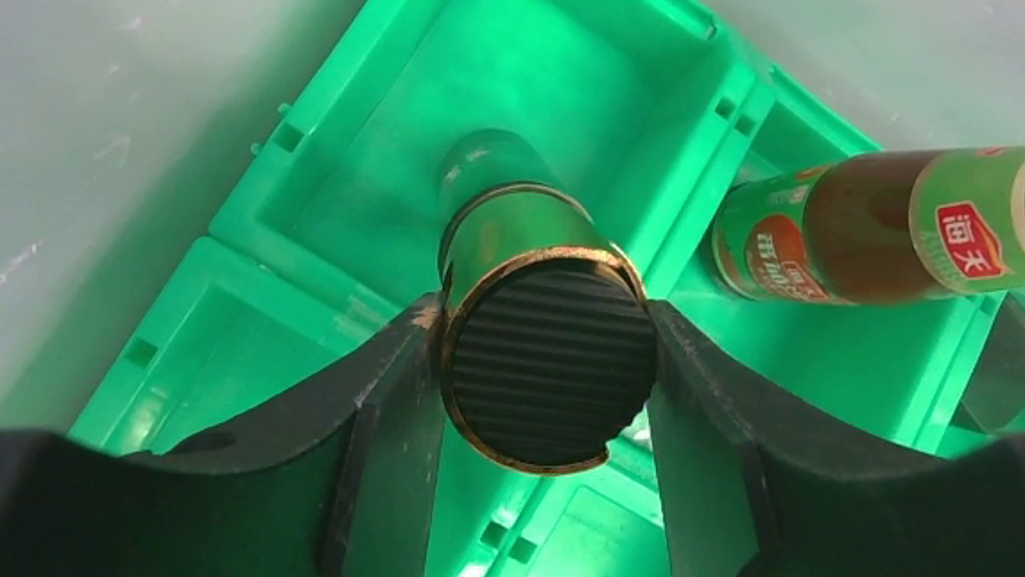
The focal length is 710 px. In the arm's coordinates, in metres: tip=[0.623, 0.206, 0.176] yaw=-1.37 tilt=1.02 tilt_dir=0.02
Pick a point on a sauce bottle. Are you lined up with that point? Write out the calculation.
Sauce bottle: pixel (907, 226)
Going straight down, the gripper lands at: (545, 313)
Offset right in the image ≈ 0.111 m
Offset up in the image ≈ 0.025 m
Image right, in the arm's axes = (cos(yaw), sin(yaw)) = (cos(-1.37), sin(-1.37)) = (0.199, -0.980)
Image up, in the arm's axes = (-sin(yaw), cos(yaw)) = (0.980, 0.199)
Move = offset right × image right + offset up × image up = 0.111 × (0.199, -0.980) + 0.025 × (0.980, 0.199) = (0.047, -0.104) m
Target = tip + move = (0.623, 0.206) + (0.047, -0.104) = (0.670, 0.102) m
Length of the move = √(0.047² + (-0.104)²) = 0.114 m
Lined up (within 0.02 m)? 0.114 ≥ 0.02, so no
